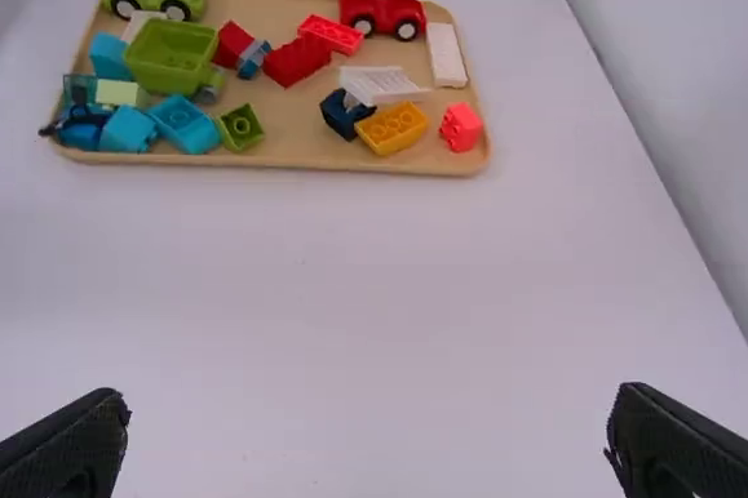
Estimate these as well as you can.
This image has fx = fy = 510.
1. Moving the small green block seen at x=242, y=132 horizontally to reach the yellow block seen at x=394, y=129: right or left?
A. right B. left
A
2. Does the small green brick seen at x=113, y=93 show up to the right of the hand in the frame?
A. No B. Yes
A
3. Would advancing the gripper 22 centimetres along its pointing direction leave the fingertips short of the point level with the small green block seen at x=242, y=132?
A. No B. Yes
B
